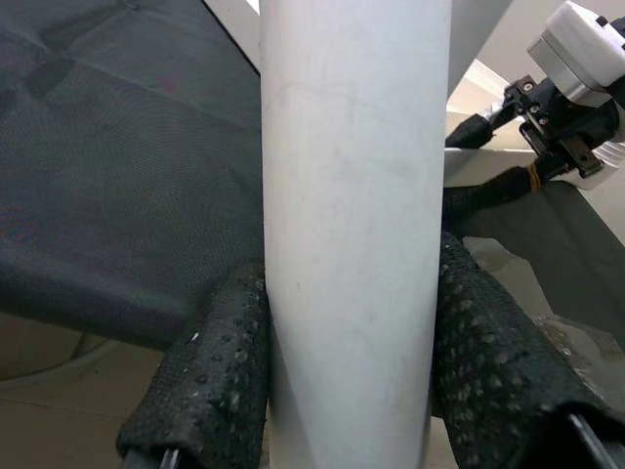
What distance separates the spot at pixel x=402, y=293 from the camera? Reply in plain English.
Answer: 6.9 centimeters from the camera.
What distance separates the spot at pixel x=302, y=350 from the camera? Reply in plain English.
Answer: 7.1 centimeters from the camera.
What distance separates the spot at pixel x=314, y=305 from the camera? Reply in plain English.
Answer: 6.9 centimeters from the camera.
